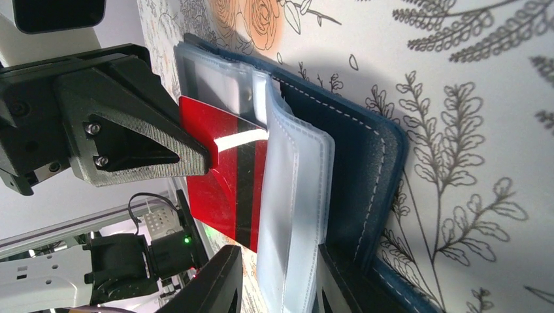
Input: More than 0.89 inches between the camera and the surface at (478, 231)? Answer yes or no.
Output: Yes
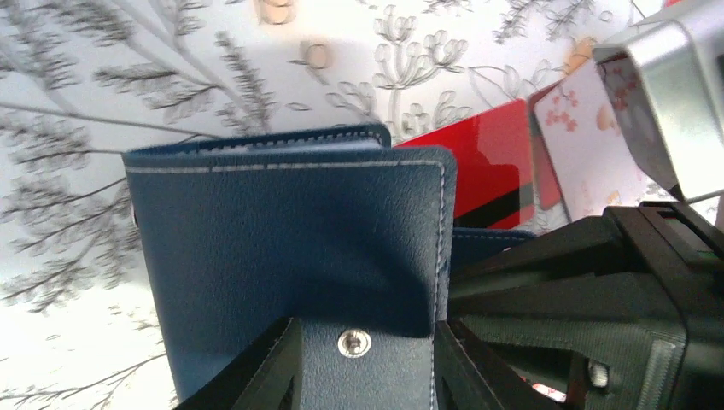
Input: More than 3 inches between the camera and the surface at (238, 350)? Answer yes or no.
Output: Yes
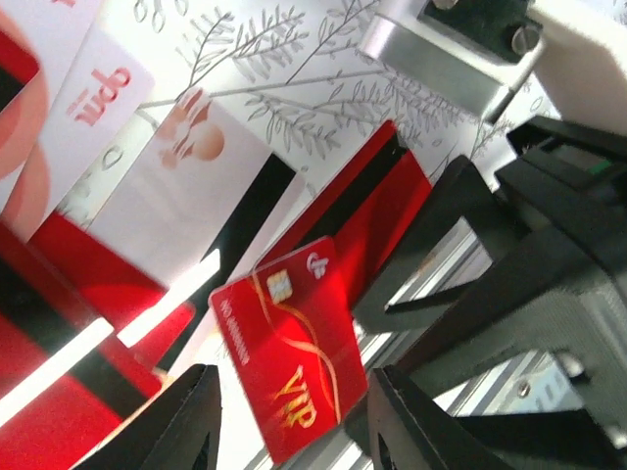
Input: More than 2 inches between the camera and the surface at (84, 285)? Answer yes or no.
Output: Yes
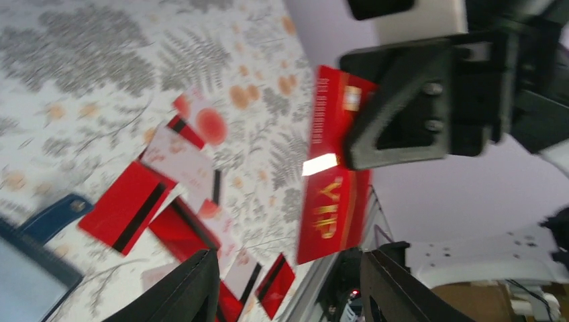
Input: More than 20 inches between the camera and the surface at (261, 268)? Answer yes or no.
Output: No
